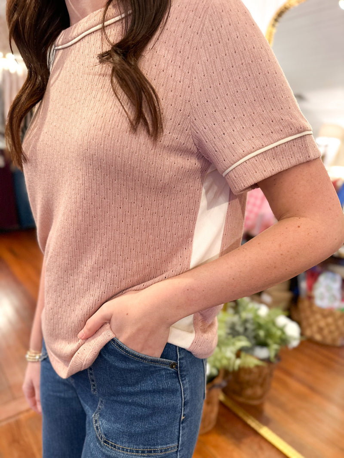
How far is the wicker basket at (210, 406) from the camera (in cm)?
167.6
